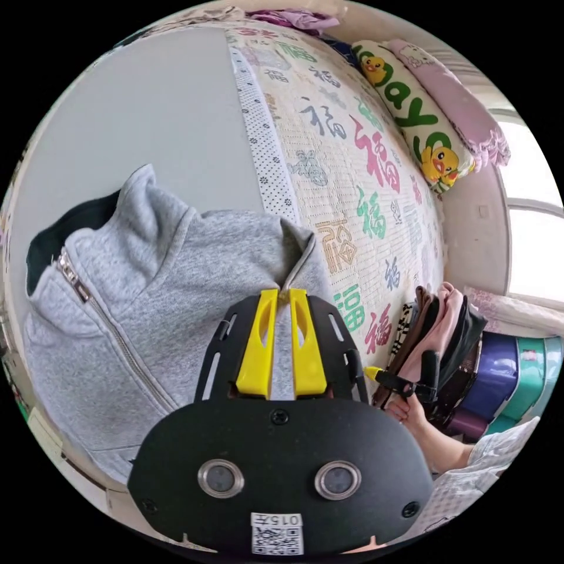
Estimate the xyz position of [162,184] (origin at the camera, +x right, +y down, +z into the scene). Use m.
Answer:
(-0.128, -0.109, 0.125)

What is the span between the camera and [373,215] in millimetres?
292

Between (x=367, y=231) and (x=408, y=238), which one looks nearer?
(x=367, y=231)

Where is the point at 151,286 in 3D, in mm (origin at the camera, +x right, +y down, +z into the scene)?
(-122, -1, 124)

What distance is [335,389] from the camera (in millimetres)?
59

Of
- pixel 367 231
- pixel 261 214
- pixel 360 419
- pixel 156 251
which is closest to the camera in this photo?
pixel 360 419

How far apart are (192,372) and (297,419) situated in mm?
156

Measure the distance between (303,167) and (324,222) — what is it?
0.091 metres

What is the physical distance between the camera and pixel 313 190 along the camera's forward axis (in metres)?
0.217

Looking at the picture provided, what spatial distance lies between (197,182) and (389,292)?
0.415m

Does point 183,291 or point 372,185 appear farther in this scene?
point 372,185

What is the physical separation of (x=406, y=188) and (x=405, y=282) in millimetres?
325

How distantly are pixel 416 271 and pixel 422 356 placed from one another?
0.893 ft

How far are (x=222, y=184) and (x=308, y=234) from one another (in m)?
0.118

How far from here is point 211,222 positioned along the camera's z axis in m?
0.138

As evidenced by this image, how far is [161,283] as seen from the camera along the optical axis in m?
0.128

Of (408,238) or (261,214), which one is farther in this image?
(408,238)

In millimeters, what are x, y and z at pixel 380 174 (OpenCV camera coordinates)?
(243, -281, 308)

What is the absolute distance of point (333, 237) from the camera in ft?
0.794

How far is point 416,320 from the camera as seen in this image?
347 mm

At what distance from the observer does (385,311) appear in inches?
13.24

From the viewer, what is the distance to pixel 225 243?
15.5cm

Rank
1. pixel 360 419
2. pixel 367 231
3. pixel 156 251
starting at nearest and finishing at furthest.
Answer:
1. pixel 360 419
2. pixel 156 251
3. pixel 367 231
